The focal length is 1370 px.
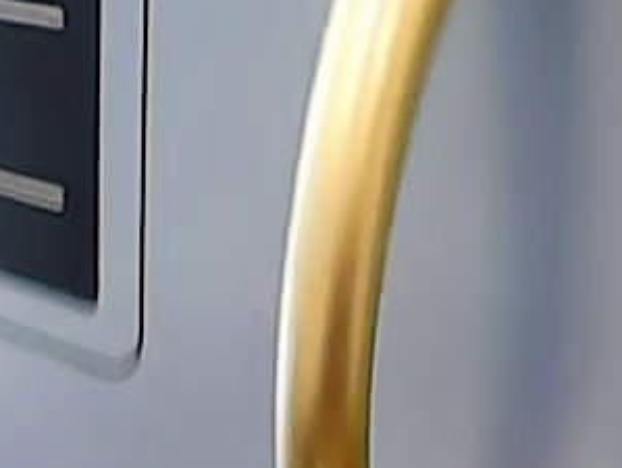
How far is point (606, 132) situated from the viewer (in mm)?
166

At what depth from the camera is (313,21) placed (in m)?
0.197

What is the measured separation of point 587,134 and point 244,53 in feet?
0.199

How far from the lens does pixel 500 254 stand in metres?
0.180

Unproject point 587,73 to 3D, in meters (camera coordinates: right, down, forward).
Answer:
(0.034, -0.020, 0.166)

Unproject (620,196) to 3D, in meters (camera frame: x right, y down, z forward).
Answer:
(0.038, -0.005, 0.166)

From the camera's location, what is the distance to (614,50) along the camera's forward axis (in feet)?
0.536

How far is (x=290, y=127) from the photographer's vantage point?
0.204m

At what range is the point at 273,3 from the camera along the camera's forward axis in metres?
0.201

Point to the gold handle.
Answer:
[344,306]

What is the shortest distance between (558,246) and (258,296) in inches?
2.22

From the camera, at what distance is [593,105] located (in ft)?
0.546

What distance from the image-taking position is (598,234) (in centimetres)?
16.9
